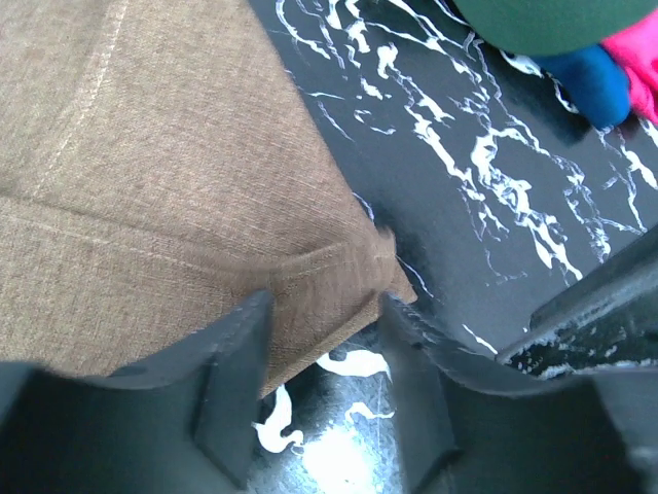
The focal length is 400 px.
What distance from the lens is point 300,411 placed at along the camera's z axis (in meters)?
0.17

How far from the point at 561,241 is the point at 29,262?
0.867ft

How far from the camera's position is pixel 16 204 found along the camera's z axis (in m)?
0.15

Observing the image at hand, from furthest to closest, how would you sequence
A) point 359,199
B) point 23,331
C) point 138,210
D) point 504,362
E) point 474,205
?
point 474,205
point 359,199
point 138,210
point 23,331
point 504,362

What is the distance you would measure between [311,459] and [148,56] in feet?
0.60

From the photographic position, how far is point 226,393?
8.5cm

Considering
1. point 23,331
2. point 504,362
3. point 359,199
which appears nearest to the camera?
point 504,362

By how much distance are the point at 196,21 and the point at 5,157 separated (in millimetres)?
94

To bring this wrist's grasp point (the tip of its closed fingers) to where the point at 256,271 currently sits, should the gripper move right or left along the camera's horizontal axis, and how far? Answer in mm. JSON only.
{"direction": "left", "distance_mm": 29}

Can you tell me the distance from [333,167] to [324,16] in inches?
4.03

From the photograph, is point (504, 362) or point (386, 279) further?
point (386, 279)

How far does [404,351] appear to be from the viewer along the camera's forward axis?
0.11m

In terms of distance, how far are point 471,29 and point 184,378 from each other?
27.0cm

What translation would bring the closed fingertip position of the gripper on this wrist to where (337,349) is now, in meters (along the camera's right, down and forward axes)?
(0.005, 0.026, 0.033)

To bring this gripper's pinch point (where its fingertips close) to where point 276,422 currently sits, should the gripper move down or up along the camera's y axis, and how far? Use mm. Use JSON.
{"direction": "down", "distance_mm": 53}

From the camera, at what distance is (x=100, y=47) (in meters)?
0.16

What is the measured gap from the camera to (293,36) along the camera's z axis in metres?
0.21

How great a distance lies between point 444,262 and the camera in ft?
0.69

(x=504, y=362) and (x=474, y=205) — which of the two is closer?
(x=504, y=362)

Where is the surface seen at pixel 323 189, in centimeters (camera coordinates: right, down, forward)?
(-0.3, -2.6, 17.1)

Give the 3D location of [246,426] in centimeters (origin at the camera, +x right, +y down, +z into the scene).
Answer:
(-2.3, 4.8, 10.8)

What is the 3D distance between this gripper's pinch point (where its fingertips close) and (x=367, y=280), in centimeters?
2.8

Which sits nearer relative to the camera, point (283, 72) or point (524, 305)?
point (283, 72)

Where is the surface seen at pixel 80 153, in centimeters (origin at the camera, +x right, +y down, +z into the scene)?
(-9.9, -3.9, 15.8)

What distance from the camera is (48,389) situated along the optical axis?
3.5 cm

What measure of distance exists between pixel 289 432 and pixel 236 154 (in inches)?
4.70

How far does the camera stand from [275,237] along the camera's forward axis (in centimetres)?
17.0
